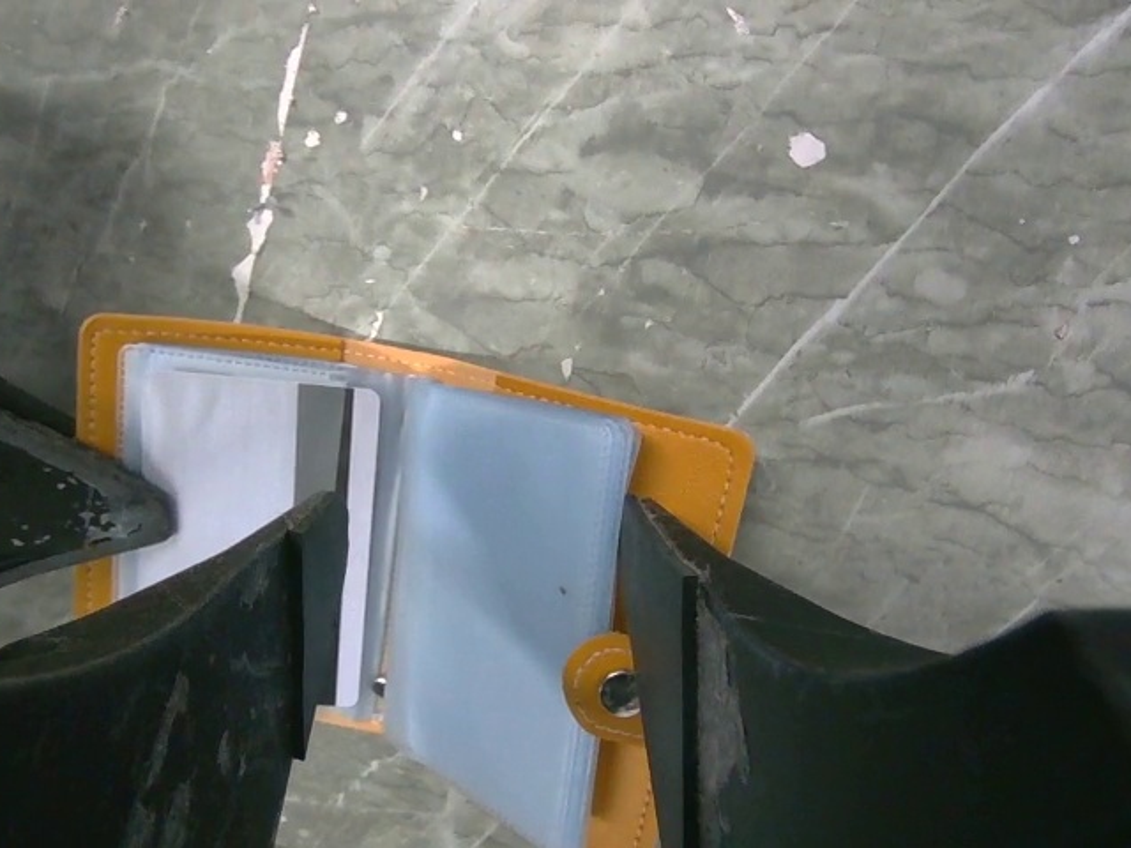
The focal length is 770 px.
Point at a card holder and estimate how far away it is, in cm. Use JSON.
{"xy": [515, 463], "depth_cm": 16.5}
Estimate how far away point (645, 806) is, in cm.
18.0
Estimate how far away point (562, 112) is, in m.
0.169
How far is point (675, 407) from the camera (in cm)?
17.6
